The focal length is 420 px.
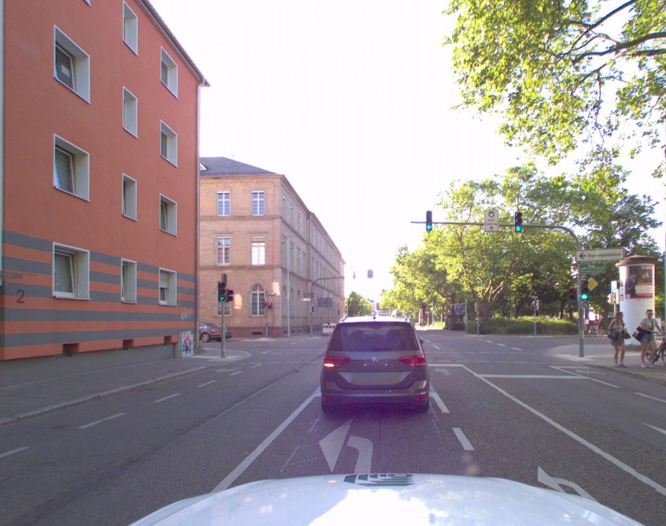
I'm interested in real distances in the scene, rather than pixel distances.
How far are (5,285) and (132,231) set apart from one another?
5053mm

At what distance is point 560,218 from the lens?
35.0m

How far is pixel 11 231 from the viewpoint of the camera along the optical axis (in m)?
10.3

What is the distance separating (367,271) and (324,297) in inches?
804

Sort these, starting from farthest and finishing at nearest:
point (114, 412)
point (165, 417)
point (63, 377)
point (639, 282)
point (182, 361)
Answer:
1. point (639, 282)
2. point (182, 361)
3. point (63, 377)
4. point (114, 412)
5. point (165, 417)

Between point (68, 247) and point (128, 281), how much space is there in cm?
304

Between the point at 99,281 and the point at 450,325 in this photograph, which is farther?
the point at 450,325

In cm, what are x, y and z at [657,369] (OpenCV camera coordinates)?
(946, 301, 1117)

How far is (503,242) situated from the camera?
3549 centimetres

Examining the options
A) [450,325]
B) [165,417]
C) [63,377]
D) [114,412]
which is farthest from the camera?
[450,325]

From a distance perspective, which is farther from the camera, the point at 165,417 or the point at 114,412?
the point at 114,412

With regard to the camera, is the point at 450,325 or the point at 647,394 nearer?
the point at 647,394

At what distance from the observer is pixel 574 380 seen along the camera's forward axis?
9.86m

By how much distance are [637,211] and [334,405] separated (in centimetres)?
4066

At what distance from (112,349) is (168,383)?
11.6 ft

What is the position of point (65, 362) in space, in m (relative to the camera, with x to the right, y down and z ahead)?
(-7.08, 2.67, 11.76)

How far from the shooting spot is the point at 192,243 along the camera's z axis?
19163mm

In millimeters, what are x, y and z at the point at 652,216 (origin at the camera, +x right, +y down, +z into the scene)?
(28499, -4136, 35700)

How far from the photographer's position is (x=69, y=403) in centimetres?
833

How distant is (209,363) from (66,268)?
544cm

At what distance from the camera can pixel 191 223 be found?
1923 centimetres

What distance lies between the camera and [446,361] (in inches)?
576

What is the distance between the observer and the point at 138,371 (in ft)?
41.4
